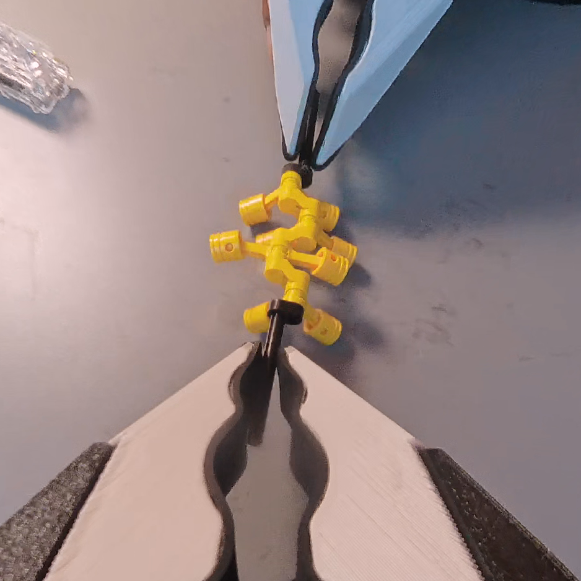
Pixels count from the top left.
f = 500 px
What's the depth of point [15, 262] in this frame (m)? 0.192 meters.
Is the grey table at [1, 209] more in the foreground than the black axle at [274, 328]? (yes/no) No.
What's the spatial distance between point [15, 262] and the grey table at [1, 209] (m)? 0.026 meters.
For this image, determine the depth of point [482, 425]. Answer in m. 0.167 meters.
Which is farther out, point [285, 531] or point [477, 231]? Point [477, 231].
Which is more close to camera, point [194, 376] or point [432, 534]? Point [432, 534].
I'm wondering how far point [327, 241] is from the black axle at [274, 328]. Answer in m. 0.043 meters.
If I drew a straight line from point [194, 376] to point [432, 534], how long would it be (m)? 0.113 meters.
